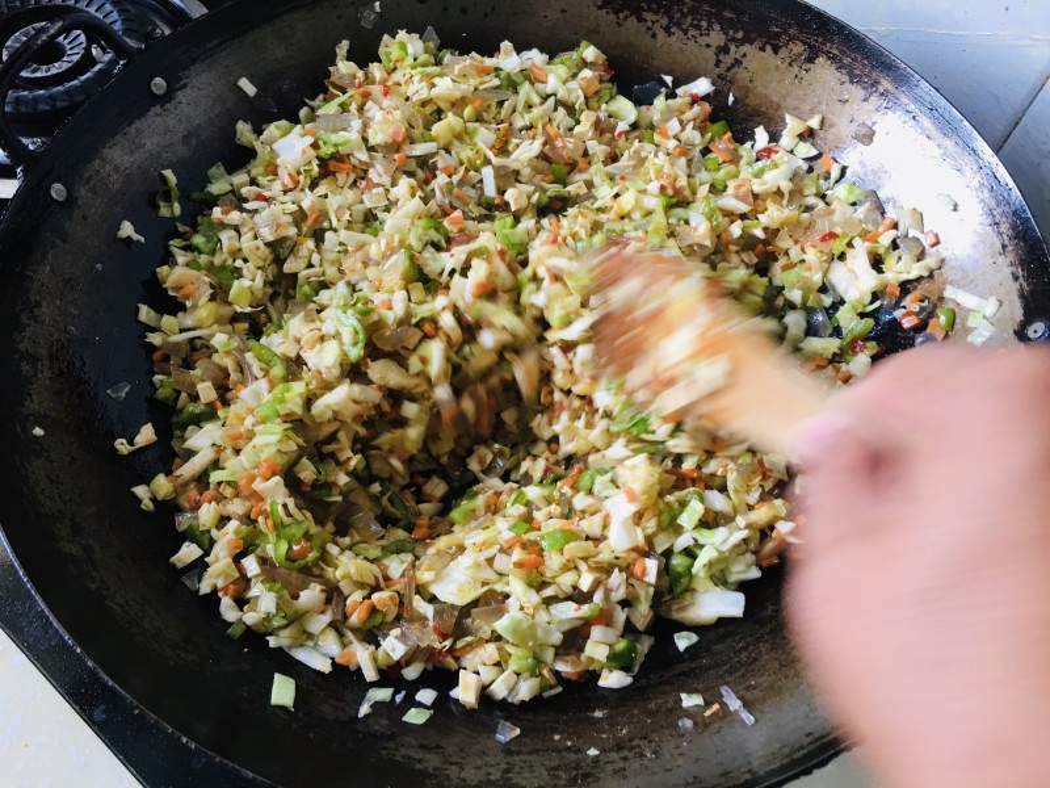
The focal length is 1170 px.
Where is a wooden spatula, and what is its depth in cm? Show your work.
Position in the image: (696, 351)
Edge pixels: (591, 262), (798, 427)
Span in the image = √((798 − 591)² + (427 − 262)²) = 265 px
Physical span ≈ 10.0 cm
Distance from the camera = focal length × physical span / span in the image = 1170 × 10.0 / 265 = 44.2 cm
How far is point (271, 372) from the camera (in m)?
0.496
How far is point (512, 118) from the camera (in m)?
0.573
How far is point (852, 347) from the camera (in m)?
0.512
